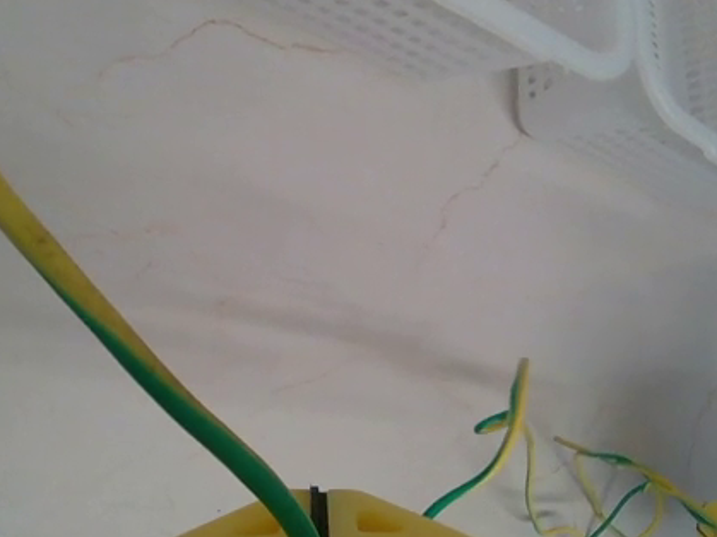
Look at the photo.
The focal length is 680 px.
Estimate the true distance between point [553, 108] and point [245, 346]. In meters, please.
0.231
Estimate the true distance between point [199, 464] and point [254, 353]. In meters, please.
0.051
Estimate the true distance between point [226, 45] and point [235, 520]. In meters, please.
0.262
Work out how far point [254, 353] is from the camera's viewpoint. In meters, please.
0.281
